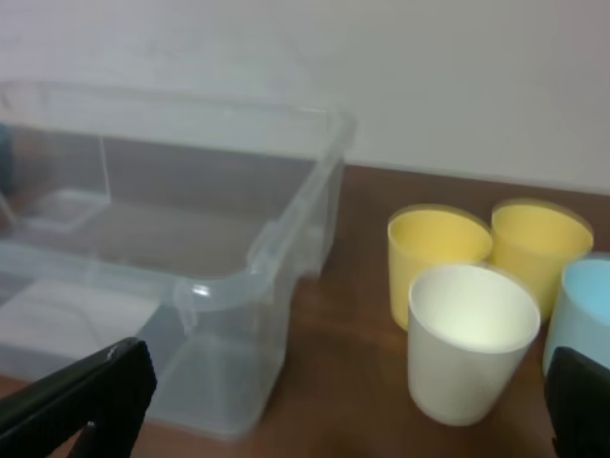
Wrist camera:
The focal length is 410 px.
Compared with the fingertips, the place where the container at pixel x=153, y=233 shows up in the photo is higher.
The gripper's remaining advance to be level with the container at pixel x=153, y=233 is 31.1 centimeters.
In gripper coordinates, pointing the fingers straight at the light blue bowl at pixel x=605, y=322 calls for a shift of 14.9 centimeters to the right and 7.5 centimeters down.
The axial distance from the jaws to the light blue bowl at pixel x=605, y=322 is 11.9 centimeters.
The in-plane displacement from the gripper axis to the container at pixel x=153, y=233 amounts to 19.9 centimeters to the left and 11.1 centimeters down.
